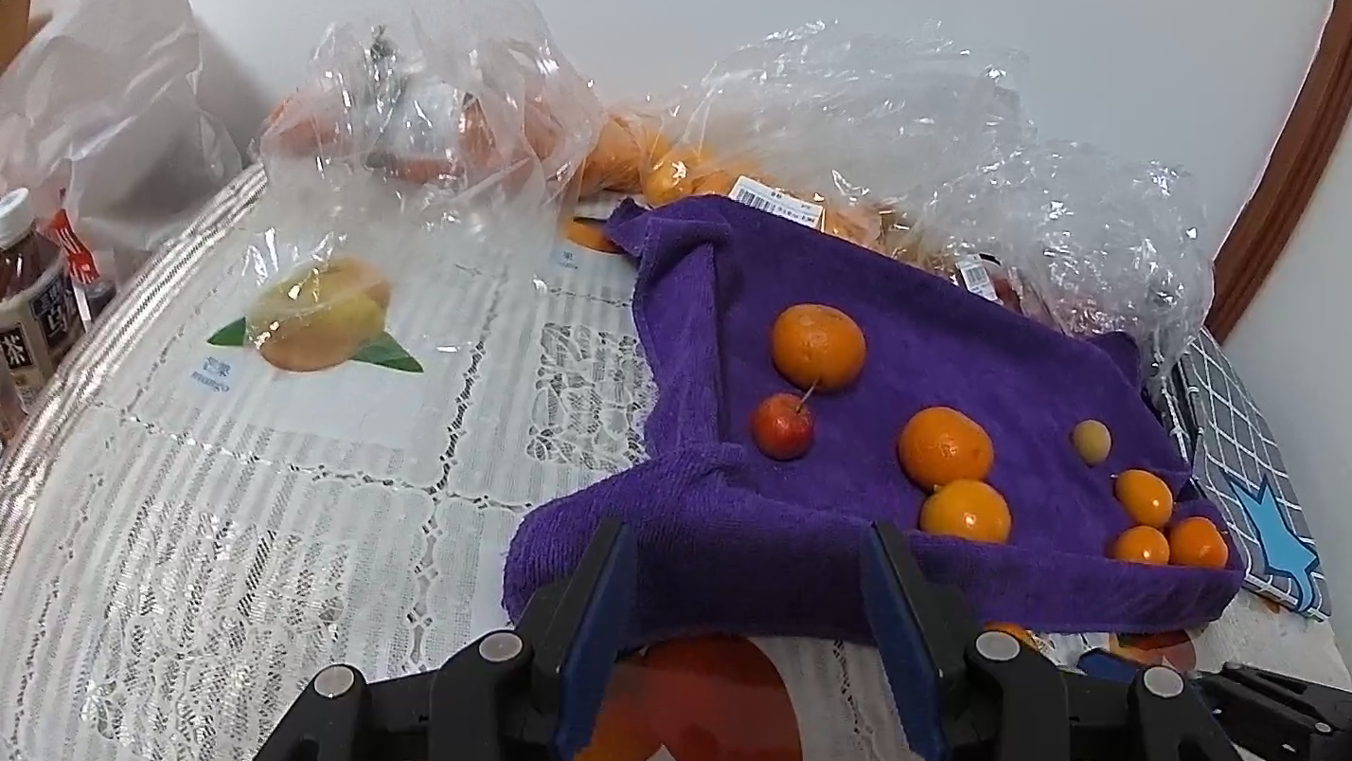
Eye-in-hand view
The small red fruit: how wide, in m? Just the number. -> 0.023
depth of the purple towel
Answer in m. Just the number. -> 0.145
